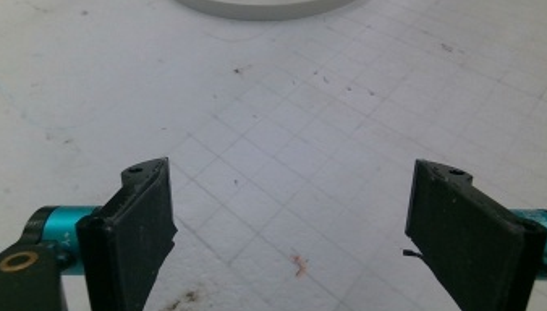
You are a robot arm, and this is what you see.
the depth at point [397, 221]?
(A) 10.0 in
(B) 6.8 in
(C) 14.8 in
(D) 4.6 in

B

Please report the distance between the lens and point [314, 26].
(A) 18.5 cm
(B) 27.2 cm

B

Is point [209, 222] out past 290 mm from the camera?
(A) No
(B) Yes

A

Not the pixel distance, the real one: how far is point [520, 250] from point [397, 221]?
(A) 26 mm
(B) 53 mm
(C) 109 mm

C

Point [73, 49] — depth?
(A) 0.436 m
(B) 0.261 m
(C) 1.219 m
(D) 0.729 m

B

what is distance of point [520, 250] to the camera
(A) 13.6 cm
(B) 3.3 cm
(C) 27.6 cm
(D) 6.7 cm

D

